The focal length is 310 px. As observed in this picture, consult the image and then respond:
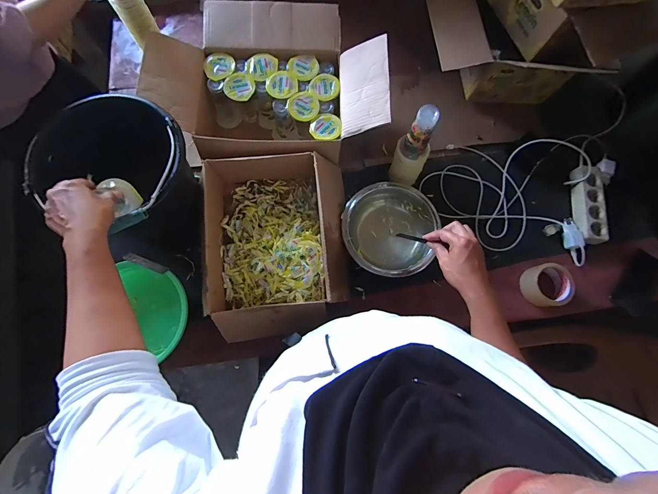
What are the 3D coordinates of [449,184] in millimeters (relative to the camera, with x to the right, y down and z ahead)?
(317, -163, 818)

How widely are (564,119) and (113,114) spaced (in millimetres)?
1276

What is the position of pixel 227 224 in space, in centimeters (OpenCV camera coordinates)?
(-24.8, -5.4, 75.7)

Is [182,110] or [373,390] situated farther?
[182,110]

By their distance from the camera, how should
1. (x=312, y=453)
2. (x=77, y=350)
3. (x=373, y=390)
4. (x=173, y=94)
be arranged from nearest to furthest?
(x=312, y=453), (x=373, y=390), (x=77, y=350), (x=173, y=94)

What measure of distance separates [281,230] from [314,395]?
52.7 centimetres

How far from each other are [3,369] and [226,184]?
1.21m

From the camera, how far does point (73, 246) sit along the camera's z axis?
39.9 cm

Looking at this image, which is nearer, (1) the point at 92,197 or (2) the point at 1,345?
(1) the point at 92,197

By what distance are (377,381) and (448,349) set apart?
0.297ft

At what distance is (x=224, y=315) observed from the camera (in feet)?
2.05

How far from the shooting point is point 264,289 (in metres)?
0.71

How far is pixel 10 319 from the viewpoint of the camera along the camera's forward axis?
1.25 metres

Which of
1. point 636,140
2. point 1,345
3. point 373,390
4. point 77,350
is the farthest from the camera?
point 1,345

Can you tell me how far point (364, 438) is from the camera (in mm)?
213

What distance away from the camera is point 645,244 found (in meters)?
0.77

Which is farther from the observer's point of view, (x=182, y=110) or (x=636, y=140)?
(x=636, y=140)

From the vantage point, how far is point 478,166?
0.84m

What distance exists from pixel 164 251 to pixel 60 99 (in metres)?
0.43

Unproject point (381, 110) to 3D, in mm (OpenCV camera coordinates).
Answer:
(112, -293, 669)

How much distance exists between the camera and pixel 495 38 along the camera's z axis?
2.701ft

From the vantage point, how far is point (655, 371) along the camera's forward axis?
0.82 metres

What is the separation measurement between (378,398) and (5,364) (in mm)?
1629
